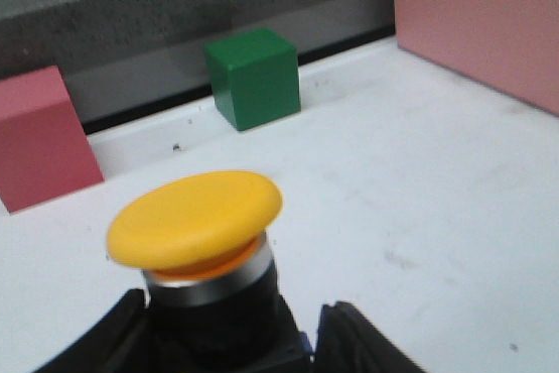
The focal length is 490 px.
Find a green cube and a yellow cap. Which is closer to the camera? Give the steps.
Green cube: at (252, 66), depth ≈ 31.4 cm
Yellow cap: at (198, 219), depth ≈ 10.1 cm
Depths: 10.1 < 31.4
Closer: yellow cap
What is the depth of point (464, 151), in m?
0.282
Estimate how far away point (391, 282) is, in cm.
21.5
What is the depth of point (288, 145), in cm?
31.6
